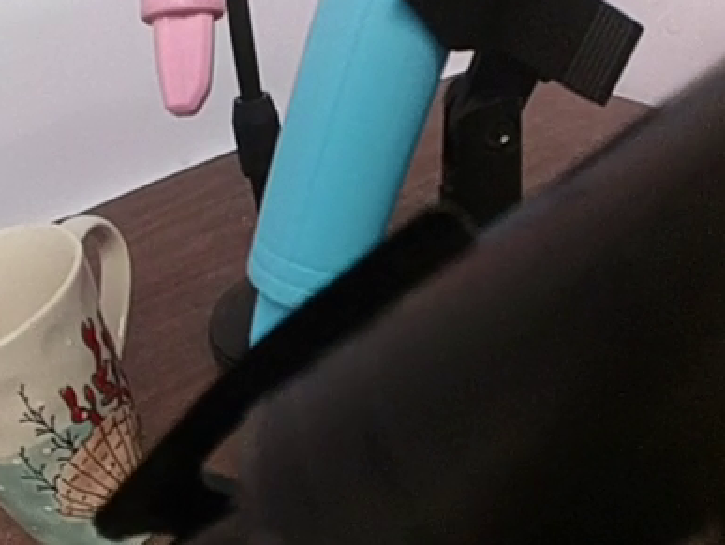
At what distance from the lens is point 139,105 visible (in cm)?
59.4

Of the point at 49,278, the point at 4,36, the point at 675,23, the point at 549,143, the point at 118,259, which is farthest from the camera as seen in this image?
the point at 675,23

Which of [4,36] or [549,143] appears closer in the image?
[4,36]

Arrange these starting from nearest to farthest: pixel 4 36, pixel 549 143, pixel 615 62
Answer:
pixel 615 62
pixel 4 36
pixel 549 143

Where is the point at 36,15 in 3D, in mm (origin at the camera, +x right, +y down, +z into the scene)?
(-302, -231, 495)

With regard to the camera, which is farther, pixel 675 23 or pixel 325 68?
pixel 675 23

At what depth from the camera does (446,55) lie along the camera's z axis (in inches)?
5.17

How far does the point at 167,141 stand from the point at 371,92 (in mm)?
546

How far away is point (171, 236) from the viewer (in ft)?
1.669

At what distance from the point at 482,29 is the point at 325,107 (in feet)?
0.129

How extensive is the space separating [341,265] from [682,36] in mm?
694

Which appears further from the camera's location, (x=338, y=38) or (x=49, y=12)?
(x=49, y=12)

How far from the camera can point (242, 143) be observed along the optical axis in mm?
314

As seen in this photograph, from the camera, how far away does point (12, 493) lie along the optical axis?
0.215m

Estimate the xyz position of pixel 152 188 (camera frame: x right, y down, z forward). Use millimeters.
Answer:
(-205, -81, 591)

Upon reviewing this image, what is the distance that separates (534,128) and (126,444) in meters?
0.514

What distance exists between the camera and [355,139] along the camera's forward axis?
0.135m

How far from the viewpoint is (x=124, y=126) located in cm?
59.2

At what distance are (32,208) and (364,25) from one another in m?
0.546

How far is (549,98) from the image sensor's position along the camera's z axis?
695 mm

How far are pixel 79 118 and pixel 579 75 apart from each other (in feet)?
1.765

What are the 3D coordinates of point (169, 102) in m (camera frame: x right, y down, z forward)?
(-0.068, -0.059, 0.210)

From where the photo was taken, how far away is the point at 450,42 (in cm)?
12.6
